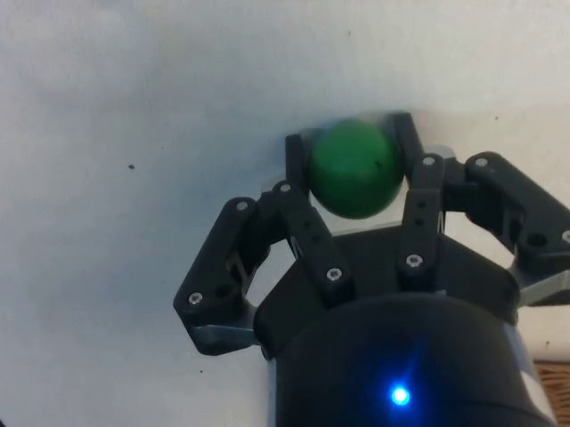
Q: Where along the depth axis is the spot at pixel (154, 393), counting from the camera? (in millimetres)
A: 416 millimetres
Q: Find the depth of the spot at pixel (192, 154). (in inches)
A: 10.5 inches
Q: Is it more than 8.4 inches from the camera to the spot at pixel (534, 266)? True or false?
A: False
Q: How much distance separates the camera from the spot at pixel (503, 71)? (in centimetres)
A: 23.3 centimetres
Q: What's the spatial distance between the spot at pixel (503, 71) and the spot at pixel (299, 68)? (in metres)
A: 0.087 metres
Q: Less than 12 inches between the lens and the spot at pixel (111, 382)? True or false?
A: False
